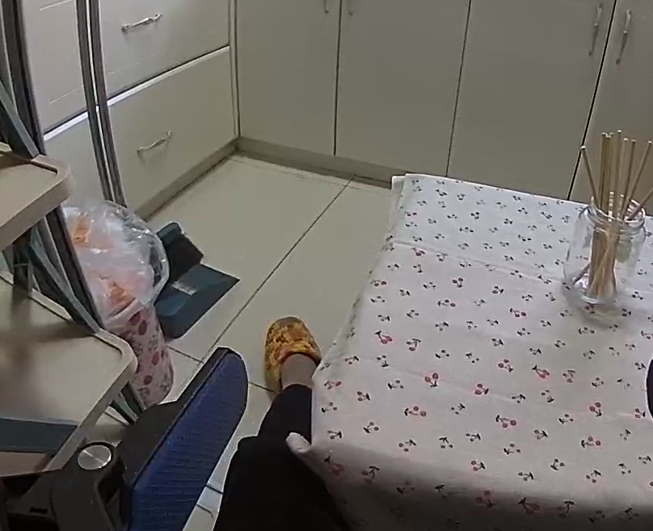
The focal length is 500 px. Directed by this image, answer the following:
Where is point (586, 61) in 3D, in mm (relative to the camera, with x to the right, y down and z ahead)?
(651, -523, 1074)

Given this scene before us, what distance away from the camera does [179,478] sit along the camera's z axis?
88mm

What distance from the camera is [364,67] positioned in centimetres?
136.8

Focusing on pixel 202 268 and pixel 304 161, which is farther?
pixel 304 161

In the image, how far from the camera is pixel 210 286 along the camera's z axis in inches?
46.00

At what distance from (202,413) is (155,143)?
1365mm

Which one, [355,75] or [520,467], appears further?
[355,75]

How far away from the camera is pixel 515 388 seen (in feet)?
1.450

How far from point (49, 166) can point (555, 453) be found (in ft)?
1.473

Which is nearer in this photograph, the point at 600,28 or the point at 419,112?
the point at 600,28

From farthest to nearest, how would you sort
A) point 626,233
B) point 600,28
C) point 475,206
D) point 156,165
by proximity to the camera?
point 156,165, point 600,28, point 475,206, point 626,233

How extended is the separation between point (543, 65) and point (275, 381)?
1012 millimetres

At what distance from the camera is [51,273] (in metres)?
0.379

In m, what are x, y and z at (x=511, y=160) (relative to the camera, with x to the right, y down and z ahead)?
(0.528, -0.302, 1.344)

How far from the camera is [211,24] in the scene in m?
1.382

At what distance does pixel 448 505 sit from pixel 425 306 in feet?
0.748

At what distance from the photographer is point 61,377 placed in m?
0.368

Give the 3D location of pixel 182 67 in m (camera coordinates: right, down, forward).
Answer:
(-0.442, -0.550, 1.329)

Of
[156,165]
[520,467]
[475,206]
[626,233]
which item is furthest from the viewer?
[156,165]

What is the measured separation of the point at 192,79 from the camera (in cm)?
139.3

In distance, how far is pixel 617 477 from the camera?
0.346 m

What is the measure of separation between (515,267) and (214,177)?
1.261 m

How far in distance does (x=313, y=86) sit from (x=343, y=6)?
279 mm
